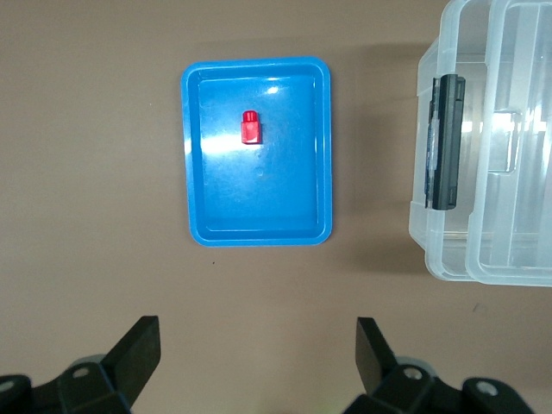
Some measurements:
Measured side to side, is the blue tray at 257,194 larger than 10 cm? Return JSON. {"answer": true}
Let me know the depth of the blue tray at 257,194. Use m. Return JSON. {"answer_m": 0.641}
